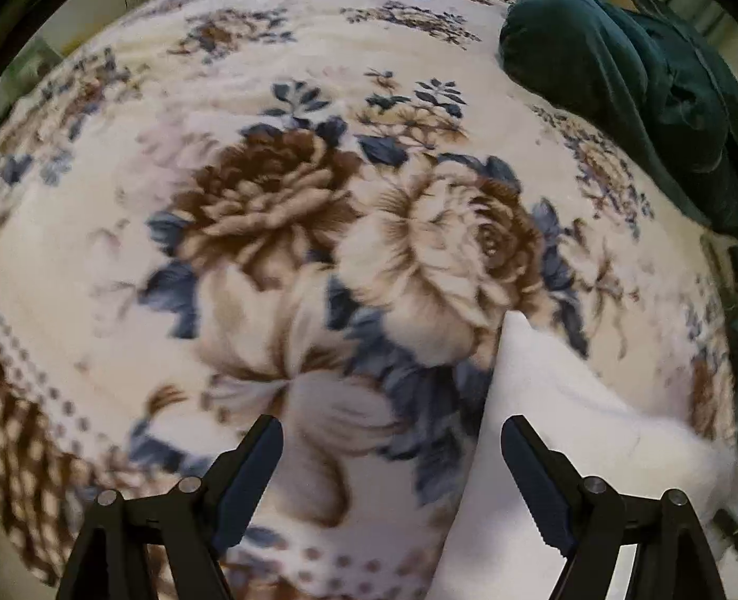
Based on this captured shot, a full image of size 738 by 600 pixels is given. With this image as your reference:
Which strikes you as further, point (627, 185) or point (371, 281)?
point (627, 185)

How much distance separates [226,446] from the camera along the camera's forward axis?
0.157m

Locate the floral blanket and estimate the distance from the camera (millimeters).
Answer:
[282, 225], 215 millimeters

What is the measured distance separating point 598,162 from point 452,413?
0.396 m

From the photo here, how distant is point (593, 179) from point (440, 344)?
0.314 m

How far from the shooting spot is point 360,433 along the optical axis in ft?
0.571

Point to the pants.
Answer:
(551, 399)

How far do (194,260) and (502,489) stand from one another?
0.817 ft

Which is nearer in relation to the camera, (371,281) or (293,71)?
(371,281)

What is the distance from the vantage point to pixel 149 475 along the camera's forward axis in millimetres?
140

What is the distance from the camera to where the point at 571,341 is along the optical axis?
8.59 inches

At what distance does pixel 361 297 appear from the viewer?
0.205 m

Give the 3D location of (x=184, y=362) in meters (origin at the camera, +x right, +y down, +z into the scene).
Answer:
(-0.113, 0.035, 0.170)

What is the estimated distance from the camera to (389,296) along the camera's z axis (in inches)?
8.18

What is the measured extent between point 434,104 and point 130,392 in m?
0.377

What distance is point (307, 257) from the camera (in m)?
0.209

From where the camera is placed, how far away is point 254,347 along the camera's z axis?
0.182 metres

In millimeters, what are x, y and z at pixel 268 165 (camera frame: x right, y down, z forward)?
(-80, -107, 232)

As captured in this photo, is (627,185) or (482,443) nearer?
(482,443)
